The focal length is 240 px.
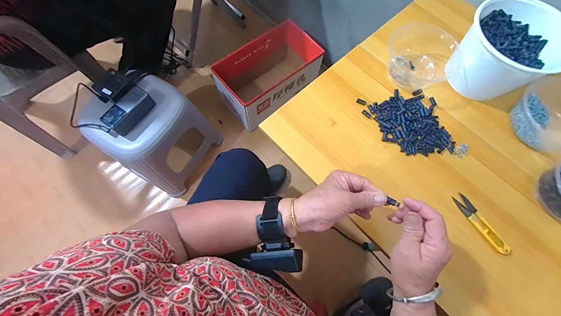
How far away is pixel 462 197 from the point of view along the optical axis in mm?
400

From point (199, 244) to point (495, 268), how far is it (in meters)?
0.440

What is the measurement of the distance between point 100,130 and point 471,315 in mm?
851

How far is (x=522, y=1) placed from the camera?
414 mm

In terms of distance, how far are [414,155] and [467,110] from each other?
6.12 inches

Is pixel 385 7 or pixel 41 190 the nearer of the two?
pixel 385 7

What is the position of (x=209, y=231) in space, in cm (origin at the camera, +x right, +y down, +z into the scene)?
(-9.3, 9.7, 31.2)

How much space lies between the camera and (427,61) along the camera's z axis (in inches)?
18.27

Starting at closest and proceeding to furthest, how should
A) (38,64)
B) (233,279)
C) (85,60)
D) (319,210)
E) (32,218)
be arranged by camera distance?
(233,279) → (319,210) → (38,64) → (85,60) → (32,218)

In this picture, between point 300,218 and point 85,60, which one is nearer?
point 300,218

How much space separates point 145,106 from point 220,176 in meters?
0.376

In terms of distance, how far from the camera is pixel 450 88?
1.556 ft

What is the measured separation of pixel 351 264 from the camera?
802 millimetres

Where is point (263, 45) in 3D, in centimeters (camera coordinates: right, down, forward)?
(-6.8, -43.6, 91.8)

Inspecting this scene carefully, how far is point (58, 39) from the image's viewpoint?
618 millimetres

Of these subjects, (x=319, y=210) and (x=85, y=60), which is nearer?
(x=319, y=210)

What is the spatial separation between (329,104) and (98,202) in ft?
2.905

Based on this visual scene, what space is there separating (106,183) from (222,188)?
25.43 inches

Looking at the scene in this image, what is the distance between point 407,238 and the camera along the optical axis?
0.277 meters

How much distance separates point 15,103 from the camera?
0.679 meters

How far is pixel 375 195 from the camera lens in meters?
0.301

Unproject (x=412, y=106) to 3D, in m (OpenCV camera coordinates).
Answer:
(0.254, -0.099, 0.454)

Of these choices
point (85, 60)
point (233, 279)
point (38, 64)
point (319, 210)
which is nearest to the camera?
point (233, 279)
